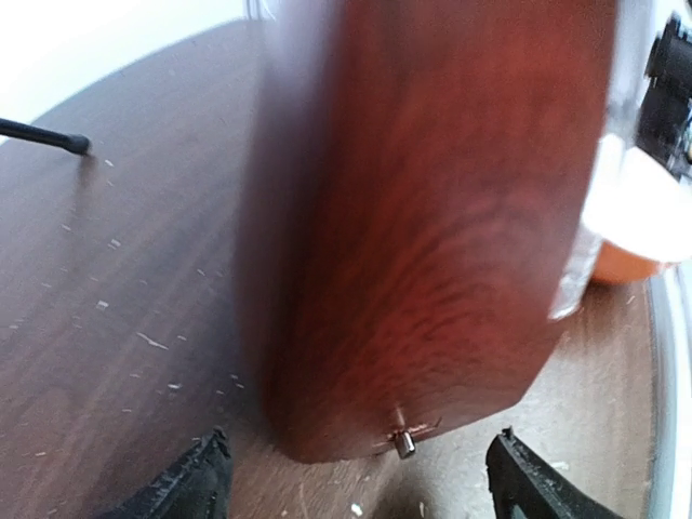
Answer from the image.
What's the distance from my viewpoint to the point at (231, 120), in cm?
about 29.0 cm

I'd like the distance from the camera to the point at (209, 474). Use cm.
about 7.9 cm

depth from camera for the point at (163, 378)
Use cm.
about 14.1 cm

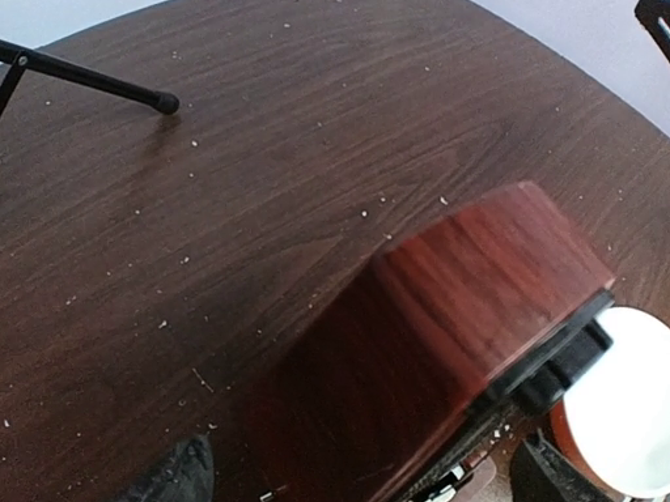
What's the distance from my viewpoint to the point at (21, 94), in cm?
about 36.1 cm

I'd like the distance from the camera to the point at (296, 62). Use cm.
about 42.5 cm

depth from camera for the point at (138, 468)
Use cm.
about 20.3 cm

